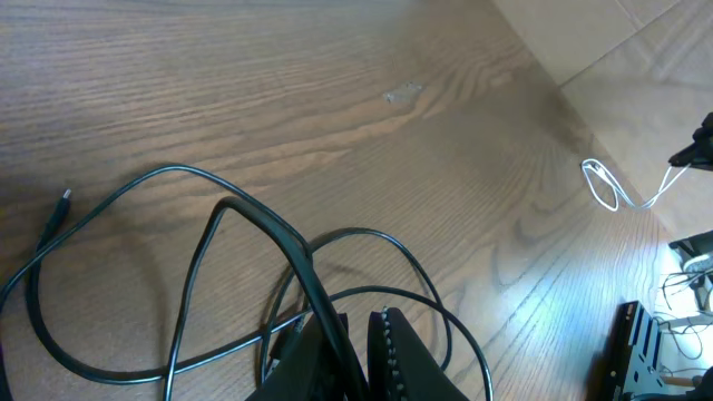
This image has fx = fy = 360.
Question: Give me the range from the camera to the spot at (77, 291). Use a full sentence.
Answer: The range from the camera to the spot at (77, 291) is 21.1 centimeters.

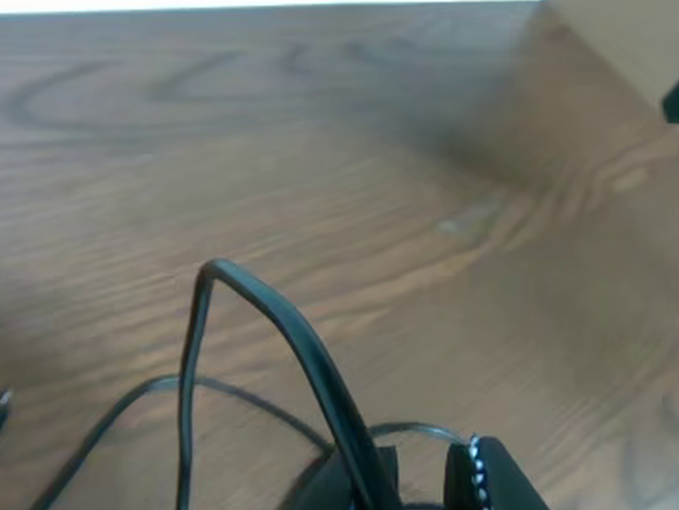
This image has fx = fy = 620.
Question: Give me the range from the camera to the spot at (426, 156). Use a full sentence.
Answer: The range from the camera to the spot at (426, 156) is 58.4 centimeters.

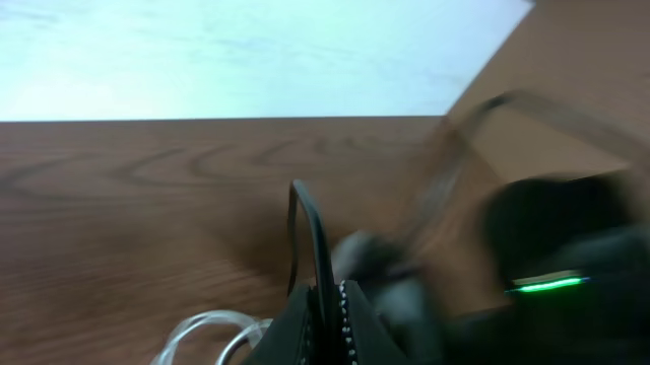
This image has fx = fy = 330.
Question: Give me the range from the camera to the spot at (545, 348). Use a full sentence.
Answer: The range from the camera to the spot at (545, 348) is 13.8 centimeters.

